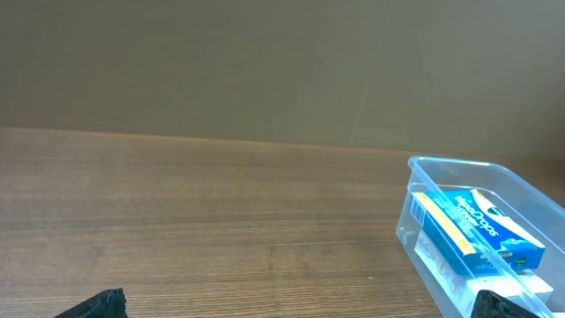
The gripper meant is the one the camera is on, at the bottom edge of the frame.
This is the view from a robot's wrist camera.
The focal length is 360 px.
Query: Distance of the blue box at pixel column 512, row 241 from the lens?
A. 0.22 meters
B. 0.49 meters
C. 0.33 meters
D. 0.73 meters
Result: C.
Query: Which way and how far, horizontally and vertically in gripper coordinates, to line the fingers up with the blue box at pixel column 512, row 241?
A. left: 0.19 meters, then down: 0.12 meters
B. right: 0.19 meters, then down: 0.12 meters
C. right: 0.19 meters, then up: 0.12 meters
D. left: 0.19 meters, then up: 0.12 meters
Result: B.
